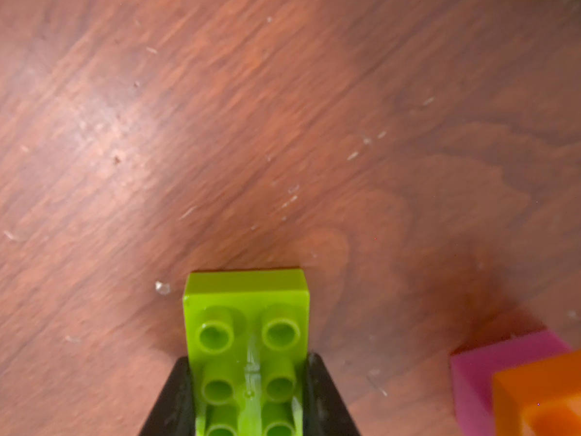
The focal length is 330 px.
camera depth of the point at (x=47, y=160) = 7.1 cm.
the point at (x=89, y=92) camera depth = 6.6 cm.
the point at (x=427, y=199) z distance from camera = 9.1 cm.
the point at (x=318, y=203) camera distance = 8.7 cm.
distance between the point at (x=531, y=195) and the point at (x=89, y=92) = 11.4 cm.
